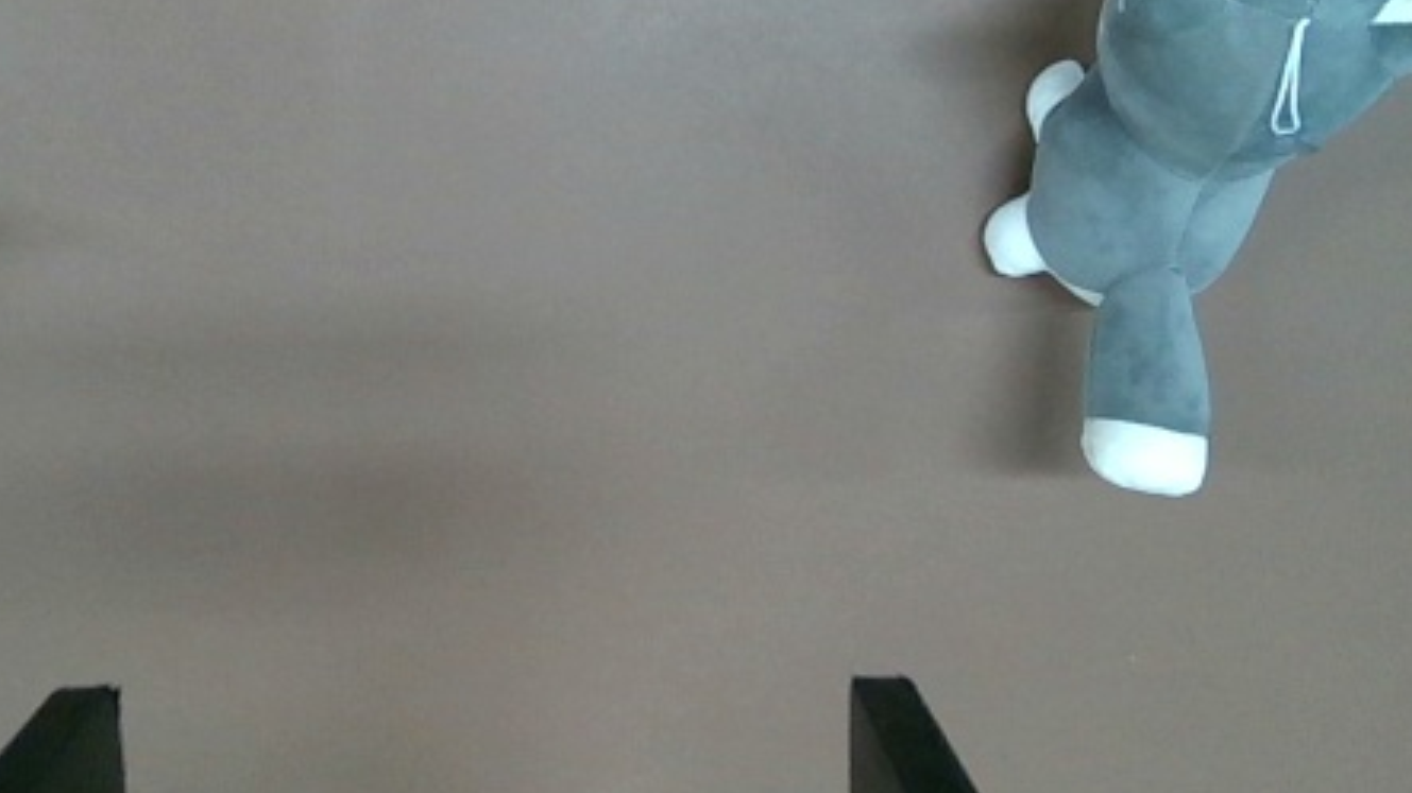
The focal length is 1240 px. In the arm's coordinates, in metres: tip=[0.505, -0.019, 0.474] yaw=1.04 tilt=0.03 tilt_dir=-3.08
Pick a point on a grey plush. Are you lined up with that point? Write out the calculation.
Grey plush: pixel (1257, 23)
Spot straight below the gripper: (553, 279)
Offset right in the image ≈ 0.279 m
Offset up in the image ≈ 0.115 m
Image right, in the arm's axes = (cos(yaw), sin(yaw)) = (cos(1.04), sin(1.04)) = (0.506, 0.862)
Image up, in the arm's axes = (-sin(yaw), cos(yaw)) = (-0.862, 0.506)
Move = offset right × image right + offset up × image up = 0.279 × (0.506, 0.862) + 0.115 × (-0.862, 0.506) = (0.042, 0.299) m
New position = tip + move = (0.505, -0.019) + (0.042, 0.299) = (0.547, 0.280) m
Length of the move = √(0.042² + 0.299²) = 0.302 m
Lined up (within 0.02 m)? 0.302 ≥ 0.02, so no
